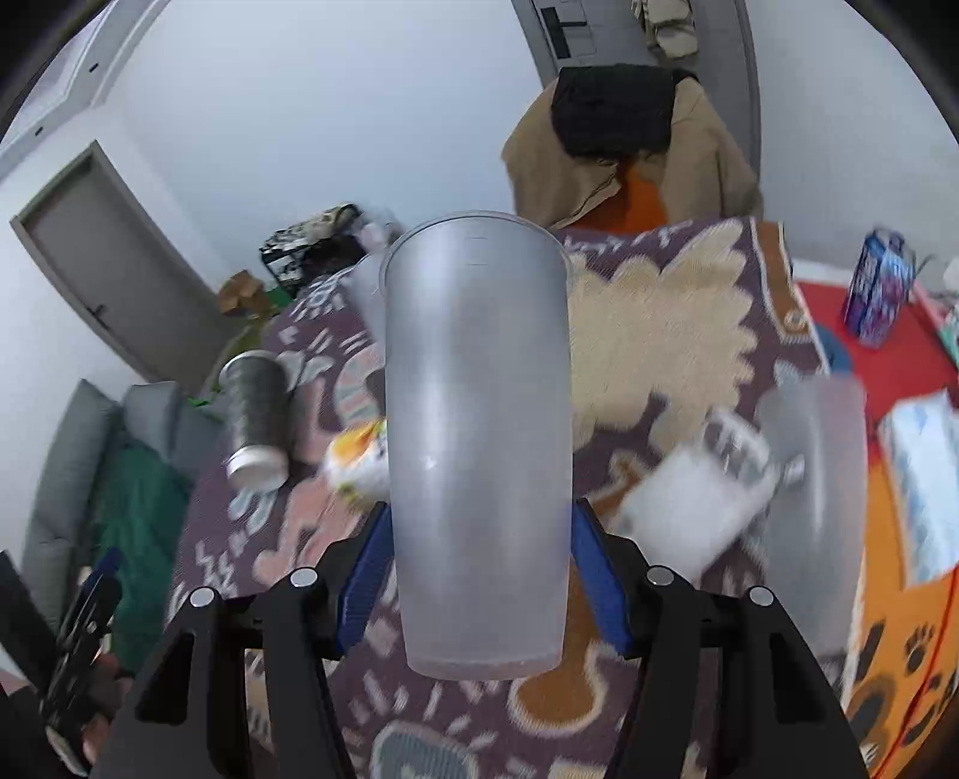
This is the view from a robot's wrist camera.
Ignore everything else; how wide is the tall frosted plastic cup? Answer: 2.2 in
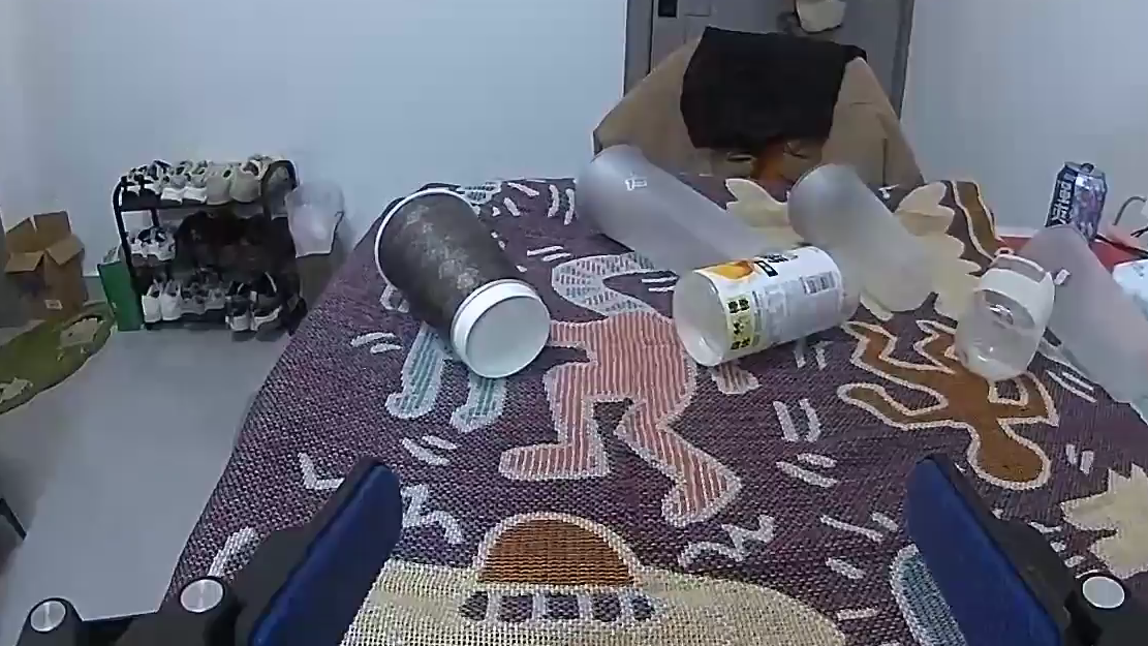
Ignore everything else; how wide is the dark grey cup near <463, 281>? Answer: 2.9 in
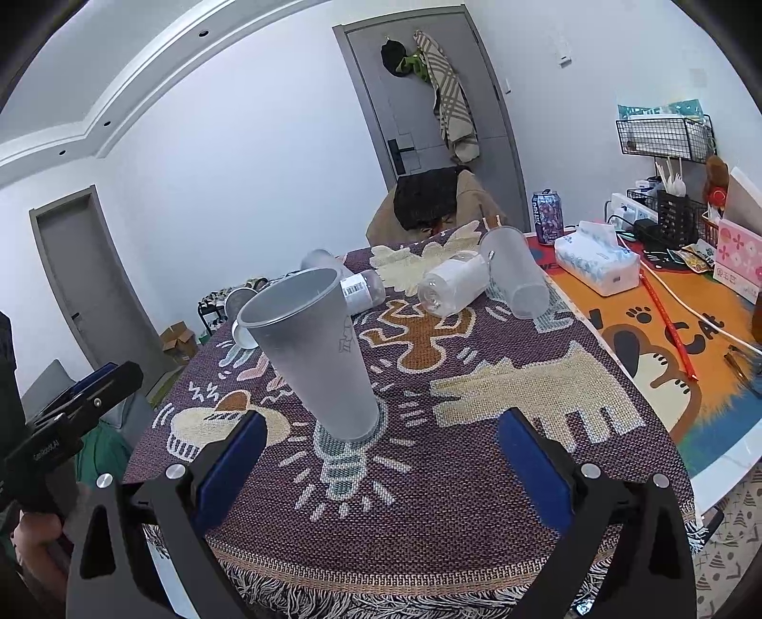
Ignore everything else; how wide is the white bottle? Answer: 2.7 in
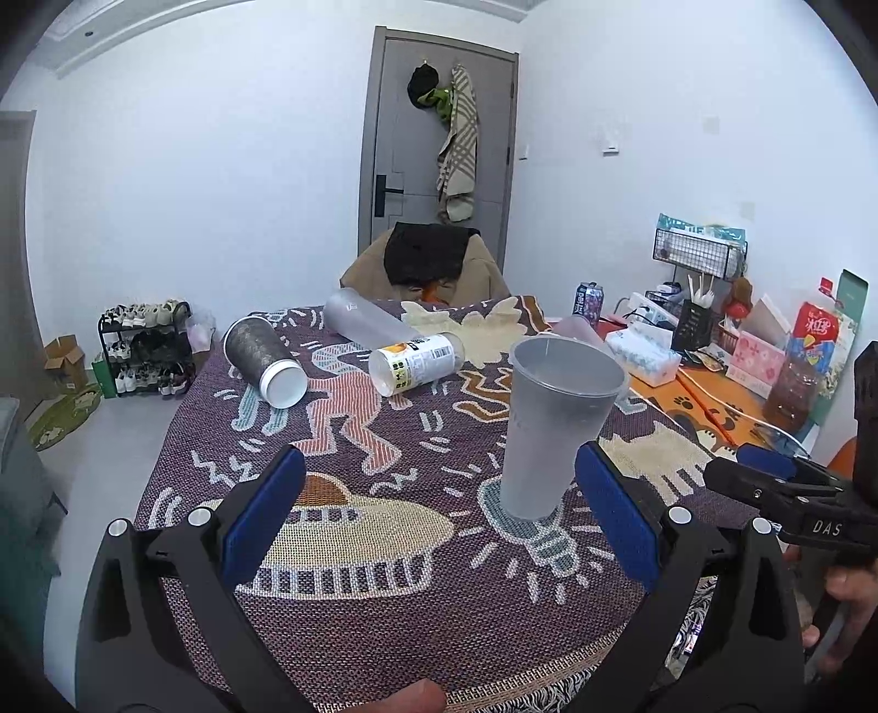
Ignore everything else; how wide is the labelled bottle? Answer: 2.3 in
